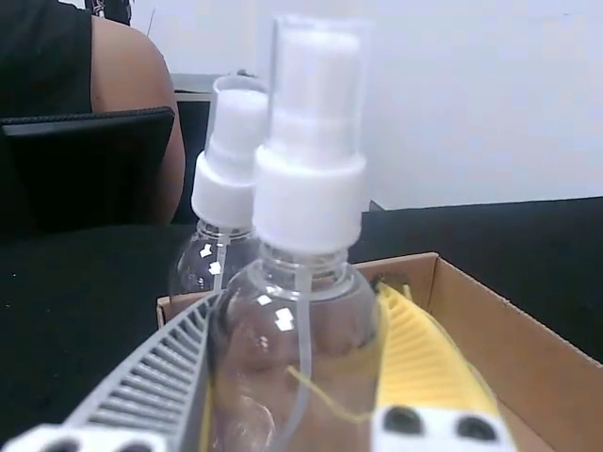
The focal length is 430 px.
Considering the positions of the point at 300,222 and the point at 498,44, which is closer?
the point at 300,222

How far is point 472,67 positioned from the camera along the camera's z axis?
0.892 m

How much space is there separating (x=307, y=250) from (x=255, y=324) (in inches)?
0.84

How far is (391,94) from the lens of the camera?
118.8 centimetres

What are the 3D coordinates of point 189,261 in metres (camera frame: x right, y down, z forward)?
(-0.034, 0.014, 0.145)

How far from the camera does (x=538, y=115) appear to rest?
752 millimetres

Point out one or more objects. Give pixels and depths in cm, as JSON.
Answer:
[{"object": "white wall", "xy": [490, 94], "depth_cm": 85.1}]

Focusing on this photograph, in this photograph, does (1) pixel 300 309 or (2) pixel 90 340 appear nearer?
(1) pixel 300 309

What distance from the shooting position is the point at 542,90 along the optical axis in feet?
2.427

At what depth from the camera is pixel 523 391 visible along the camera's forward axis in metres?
0.200

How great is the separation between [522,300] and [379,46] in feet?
3.454

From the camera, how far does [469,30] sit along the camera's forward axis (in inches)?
35.08

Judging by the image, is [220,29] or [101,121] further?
[220,29]

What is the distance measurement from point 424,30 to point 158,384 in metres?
1.114

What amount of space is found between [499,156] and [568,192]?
0.159 m

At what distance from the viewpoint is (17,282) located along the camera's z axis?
0.314 metres

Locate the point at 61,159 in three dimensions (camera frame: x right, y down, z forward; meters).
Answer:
(-0.220, -0.059, 0.414)

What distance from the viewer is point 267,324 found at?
9.5cm
